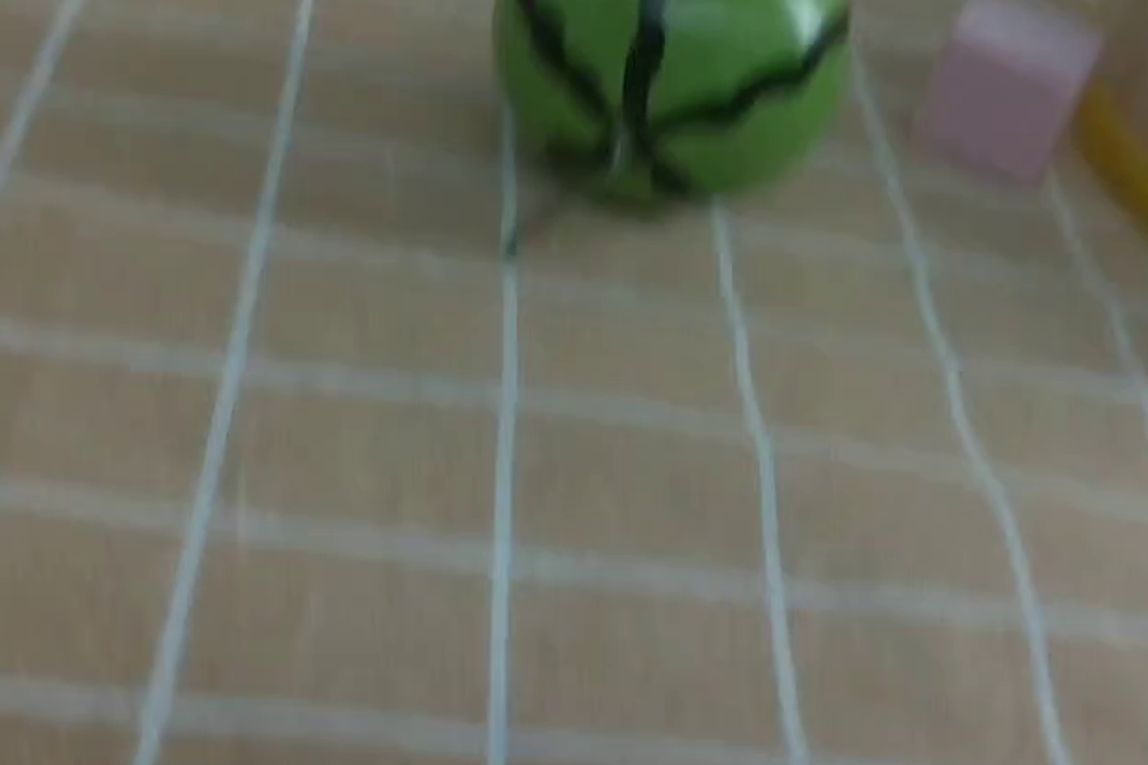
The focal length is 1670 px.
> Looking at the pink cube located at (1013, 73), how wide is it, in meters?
0.035 m
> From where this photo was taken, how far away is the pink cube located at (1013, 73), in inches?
16.1 in
